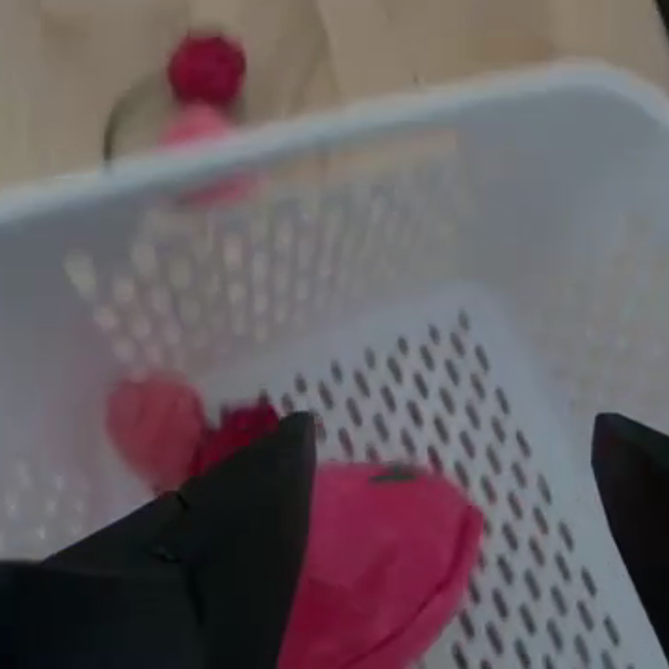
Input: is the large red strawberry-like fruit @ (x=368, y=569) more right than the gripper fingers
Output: no
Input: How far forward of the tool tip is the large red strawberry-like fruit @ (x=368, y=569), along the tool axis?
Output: 0.027 m from the fingertips.
